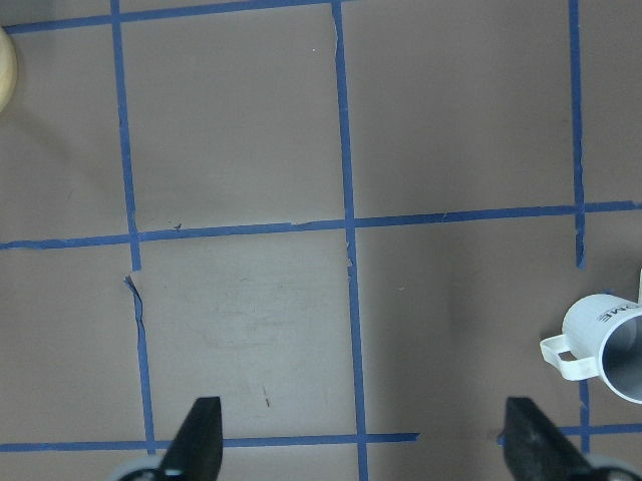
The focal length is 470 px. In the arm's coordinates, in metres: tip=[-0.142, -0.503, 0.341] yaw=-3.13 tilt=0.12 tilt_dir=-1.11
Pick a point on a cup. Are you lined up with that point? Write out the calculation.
Cup: at (603, 323)
Going straight down, the gripper lands at: (354, 292)
Offset right in the image ~ 0.226 m
Offset up in the image ~ -0.024 m
Image right, in the arm's axes = (cos(yaw), sin(yaw)) = (cos(-3.13), sin(-3.13)) = (-1.000, -0.012)
Image up, in the arm's axes = (-sin(yaw), cos(yaw)) = (0.012, -1.000)
Move = offset right * image right + offset up * image up = 0.226 * (-1.000, -0.012) + (-0.024) * (0.012, -1.000) = (-0.226, 0.021) m
New position = tip + move = (-0.142, -0.503) + (-0.226, 0.021) = (-0.368, -0.482) m
Length of the move = sqrt((-0.226)**2 + 0.021**2) = 0.227 m
Lined up (within 0.02 m)? 0.227 >= 0.02, so no
